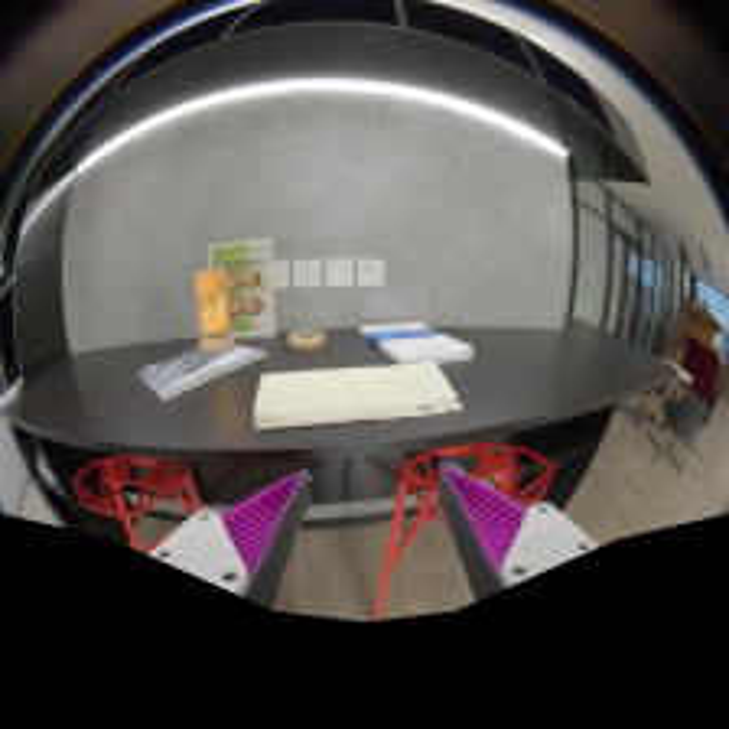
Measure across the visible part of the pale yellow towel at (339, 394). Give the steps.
Actual size: about 34.6 cm
Endpoints: (256, 402), (447, 385)
Size in the image = sqrt((447 - 256)^2 + (402 - 385)^2) = 192 px
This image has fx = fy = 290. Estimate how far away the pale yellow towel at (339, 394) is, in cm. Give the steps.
Distance from the camera = focal length * actual size / size in the image = 290 * 34.6 / 192 = 52.3 cm
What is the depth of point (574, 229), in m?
2.854
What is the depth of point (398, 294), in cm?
94.4
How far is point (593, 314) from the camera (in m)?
3.410
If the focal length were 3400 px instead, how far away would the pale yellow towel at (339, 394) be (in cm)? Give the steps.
Distance from the camera = focal length * actual size / size in the image = 3400 * 34.6 / 192 = 612.7 cm
